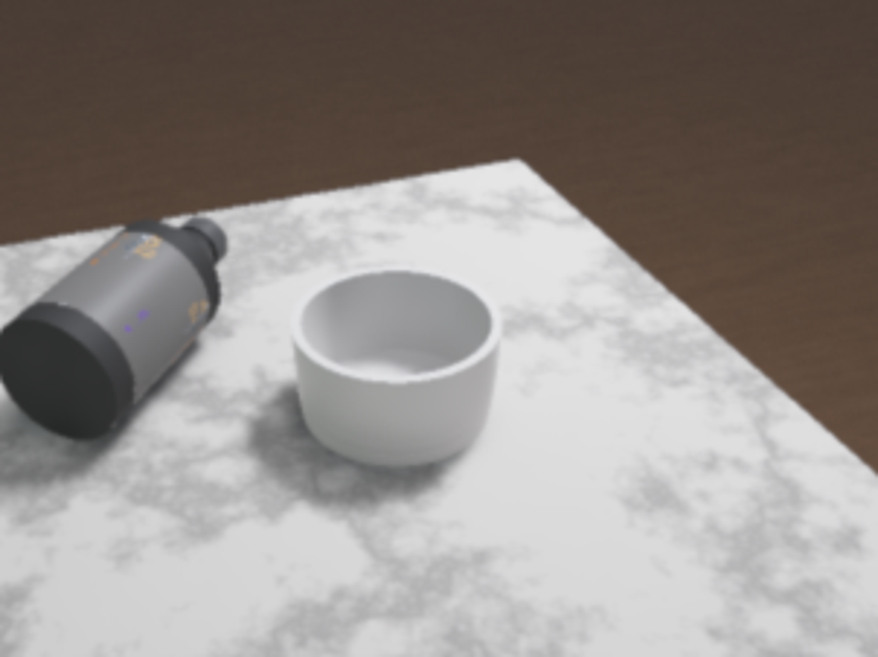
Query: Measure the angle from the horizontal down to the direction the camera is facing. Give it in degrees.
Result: 34 degrees
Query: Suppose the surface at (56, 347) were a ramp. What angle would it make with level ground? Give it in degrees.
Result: 89 degrees
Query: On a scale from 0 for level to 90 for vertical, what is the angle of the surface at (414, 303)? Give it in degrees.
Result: 88 degrees
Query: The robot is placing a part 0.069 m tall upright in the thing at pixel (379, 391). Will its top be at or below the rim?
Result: no
